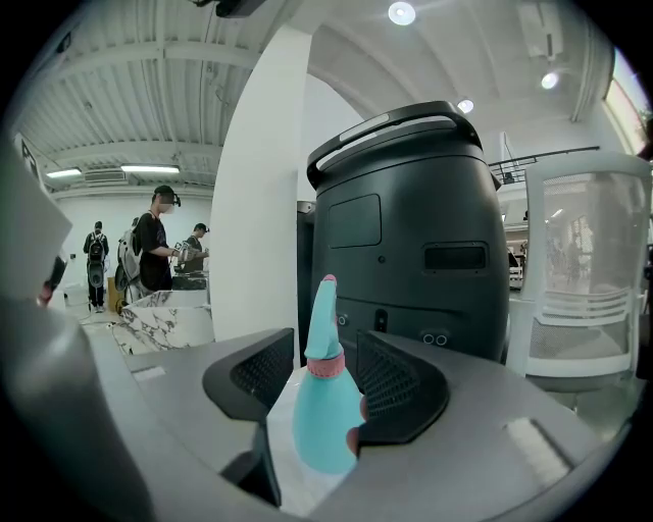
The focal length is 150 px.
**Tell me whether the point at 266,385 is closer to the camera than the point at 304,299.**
Yes

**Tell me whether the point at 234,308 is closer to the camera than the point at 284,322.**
Yes

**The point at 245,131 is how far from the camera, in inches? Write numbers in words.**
Fourteen inches

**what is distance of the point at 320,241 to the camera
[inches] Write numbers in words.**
Eighteen inches

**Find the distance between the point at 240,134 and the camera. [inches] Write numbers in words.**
Fourteen inches

